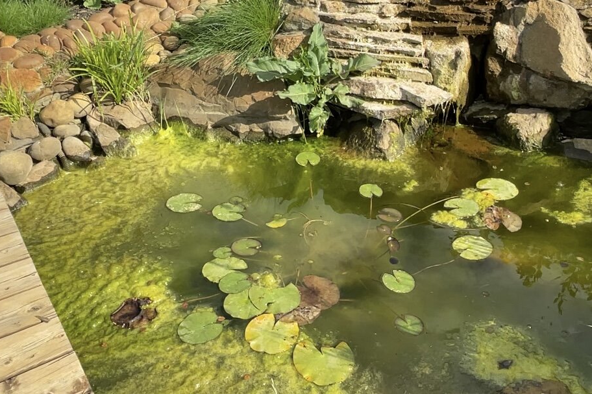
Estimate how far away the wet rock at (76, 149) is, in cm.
324.6
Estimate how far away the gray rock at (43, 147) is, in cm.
318.9
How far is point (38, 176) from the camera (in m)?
3.119
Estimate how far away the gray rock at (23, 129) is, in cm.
327.0
